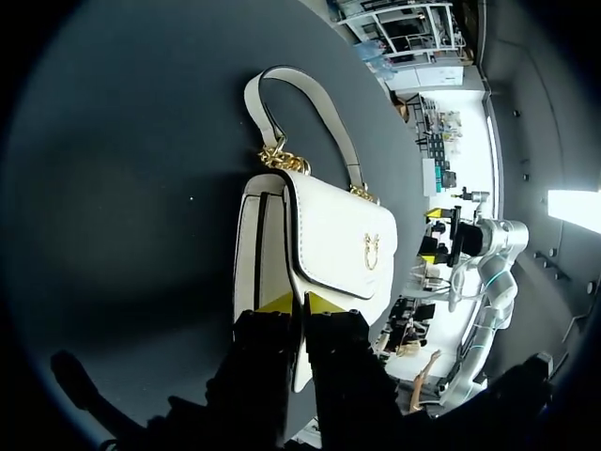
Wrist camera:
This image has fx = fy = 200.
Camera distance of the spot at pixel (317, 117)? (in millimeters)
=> 198 mm
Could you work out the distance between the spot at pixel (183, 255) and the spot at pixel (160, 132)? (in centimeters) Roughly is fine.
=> 7 cm
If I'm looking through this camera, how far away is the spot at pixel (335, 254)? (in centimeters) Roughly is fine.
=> 13 cm
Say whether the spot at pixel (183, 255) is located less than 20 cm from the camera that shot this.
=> yes
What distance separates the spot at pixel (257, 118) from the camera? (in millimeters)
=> 129 mm
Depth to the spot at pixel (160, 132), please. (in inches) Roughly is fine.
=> 3 in
